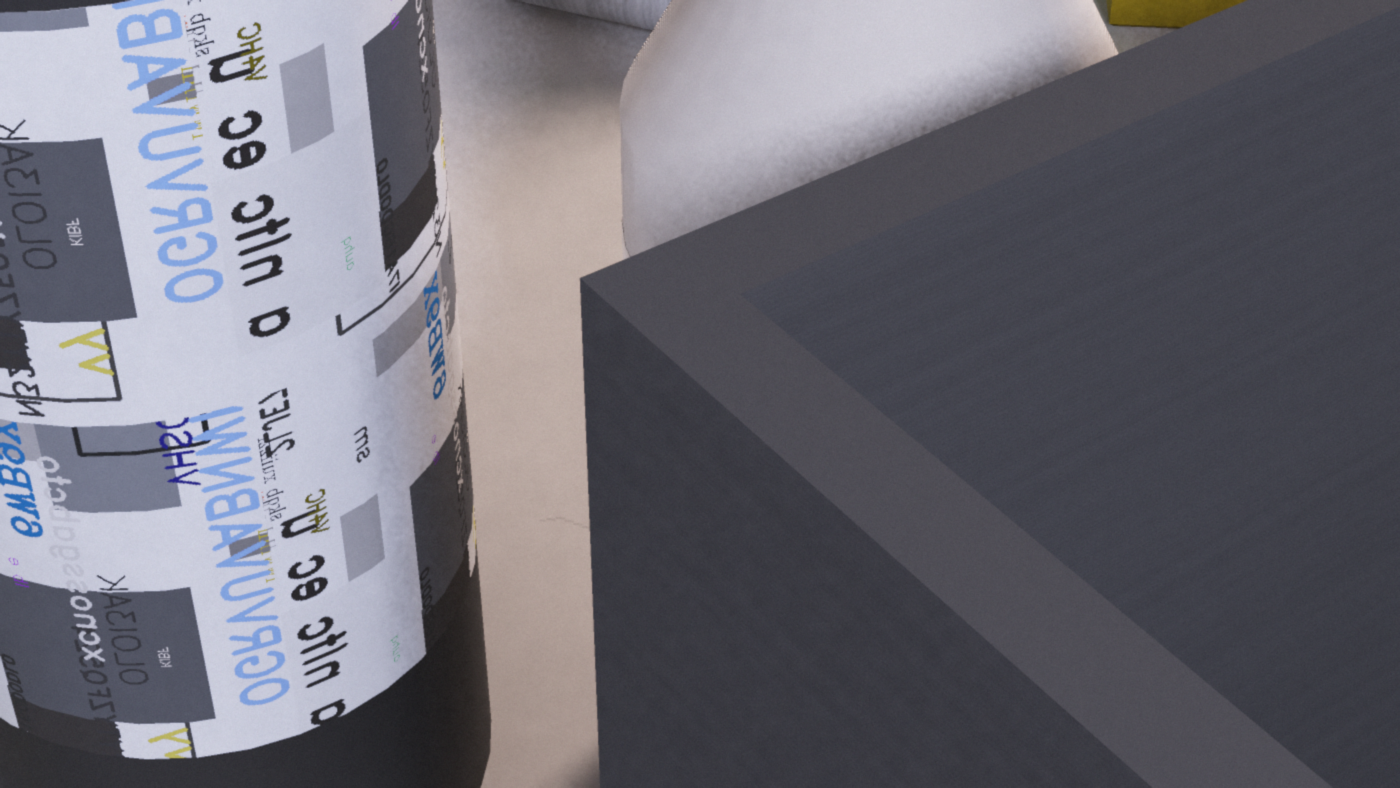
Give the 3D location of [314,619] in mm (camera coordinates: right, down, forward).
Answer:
(-49, 28, 290)

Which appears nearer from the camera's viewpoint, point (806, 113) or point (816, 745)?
point (816, 745)

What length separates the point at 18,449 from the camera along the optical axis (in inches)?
10.41

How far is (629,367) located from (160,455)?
4.75 inches

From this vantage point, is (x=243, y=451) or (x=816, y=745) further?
(x=243, y=451)

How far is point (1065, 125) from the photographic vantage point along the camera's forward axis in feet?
0.574

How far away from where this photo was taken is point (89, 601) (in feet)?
0.916

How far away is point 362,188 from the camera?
10.25 inches

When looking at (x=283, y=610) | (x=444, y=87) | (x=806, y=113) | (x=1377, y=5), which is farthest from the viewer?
(x=444, y=87)

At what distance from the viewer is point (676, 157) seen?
259mm

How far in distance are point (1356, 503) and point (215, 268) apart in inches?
4.86

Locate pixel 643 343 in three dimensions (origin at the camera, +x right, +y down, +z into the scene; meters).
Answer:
(-0.004, -0.003, 0.156)

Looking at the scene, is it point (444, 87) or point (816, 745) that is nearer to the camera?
point (816, 745)

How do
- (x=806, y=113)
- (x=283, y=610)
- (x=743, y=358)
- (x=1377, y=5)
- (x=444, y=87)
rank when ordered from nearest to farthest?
(x=743, y=358), (x=1377, y=5), (x=806, y=113), (x=283, y=610), (x=444, y=87)

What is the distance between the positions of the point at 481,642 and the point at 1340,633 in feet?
0.443

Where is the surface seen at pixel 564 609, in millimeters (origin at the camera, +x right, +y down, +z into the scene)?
(-22, 35, 374)

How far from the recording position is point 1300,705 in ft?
0.824

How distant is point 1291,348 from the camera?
208mm

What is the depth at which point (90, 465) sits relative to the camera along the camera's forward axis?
26.5 cm

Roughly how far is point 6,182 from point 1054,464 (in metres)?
0.115

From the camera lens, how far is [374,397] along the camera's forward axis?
0.278 meters

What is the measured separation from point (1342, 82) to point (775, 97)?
7.5cm

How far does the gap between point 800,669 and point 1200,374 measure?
2.47 inches
